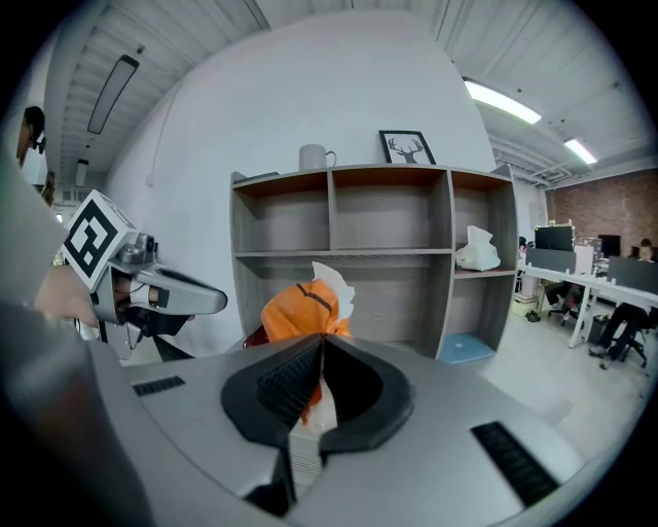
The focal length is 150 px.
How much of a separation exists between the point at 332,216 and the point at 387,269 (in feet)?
0.829

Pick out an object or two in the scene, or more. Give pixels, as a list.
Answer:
- white tissue sheet [335,282]

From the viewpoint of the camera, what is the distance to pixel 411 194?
445 millimetres

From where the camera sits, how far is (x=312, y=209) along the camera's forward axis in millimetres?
512

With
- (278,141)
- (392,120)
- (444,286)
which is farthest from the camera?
(278,141)

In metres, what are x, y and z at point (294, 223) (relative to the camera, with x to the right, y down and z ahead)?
(-0.114, -0.126, 0.528)

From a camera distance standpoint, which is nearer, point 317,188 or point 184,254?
point 317,188

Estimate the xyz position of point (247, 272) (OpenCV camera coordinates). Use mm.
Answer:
(-272, 42, 495)

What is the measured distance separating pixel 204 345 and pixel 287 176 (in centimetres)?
102.9

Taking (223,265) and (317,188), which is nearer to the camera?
(317,188)

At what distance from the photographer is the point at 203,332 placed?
0.704 m

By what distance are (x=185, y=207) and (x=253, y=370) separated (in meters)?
0.978

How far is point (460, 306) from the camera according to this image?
0.451 m

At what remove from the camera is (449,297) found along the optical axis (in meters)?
0.339

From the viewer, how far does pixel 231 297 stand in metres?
0.622

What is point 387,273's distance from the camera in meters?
0.486

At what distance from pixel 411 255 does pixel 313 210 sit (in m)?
0.357

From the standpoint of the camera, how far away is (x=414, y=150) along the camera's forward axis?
15.31 inches
